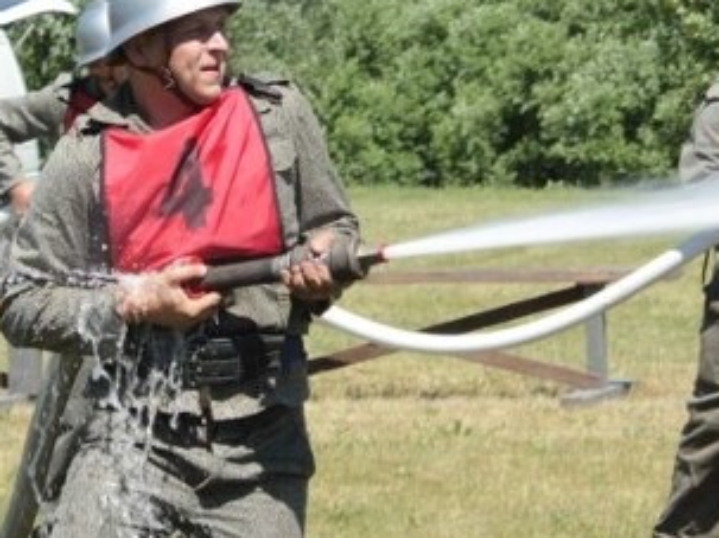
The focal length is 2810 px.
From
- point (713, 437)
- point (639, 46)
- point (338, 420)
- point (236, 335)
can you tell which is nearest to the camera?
point (236, 335)

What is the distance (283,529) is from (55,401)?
668 millimetres

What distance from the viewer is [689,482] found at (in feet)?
35.8

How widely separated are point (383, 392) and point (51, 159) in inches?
444

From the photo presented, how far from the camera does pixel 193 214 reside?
253 inches

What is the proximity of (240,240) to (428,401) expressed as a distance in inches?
429

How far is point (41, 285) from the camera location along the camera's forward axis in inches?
257

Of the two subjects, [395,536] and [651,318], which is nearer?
[395,536]

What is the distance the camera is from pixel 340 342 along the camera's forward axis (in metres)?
20.2

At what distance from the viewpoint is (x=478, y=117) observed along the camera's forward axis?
5939 centimetres

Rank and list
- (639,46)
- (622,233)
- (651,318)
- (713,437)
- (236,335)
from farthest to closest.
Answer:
1. (639,46)
2. (651,318)
3. (713,437)
4. (622,233)
5. (236,335)

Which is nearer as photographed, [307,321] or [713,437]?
[307,321]

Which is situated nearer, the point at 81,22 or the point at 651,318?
the point at 81,22

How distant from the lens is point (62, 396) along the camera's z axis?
678 centimetres

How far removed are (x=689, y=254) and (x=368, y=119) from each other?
166 feet

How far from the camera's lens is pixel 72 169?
6.56m

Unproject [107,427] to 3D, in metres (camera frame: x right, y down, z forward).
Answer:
(-0.59, 0.37, 6.57)

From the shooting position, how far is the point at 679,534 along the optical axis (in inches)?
433

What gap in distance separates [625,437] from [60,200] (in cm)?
903

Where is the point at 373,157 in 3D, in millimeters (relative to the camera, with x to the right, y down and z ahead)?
(302, -2394, 60519)

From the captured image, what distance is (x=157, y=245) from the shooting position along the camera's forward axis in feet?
21.1

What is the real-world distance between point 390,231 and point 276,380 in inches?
1236

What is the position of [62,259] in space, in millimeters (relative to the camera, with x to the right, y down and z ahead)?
(-692, -22, 6541)
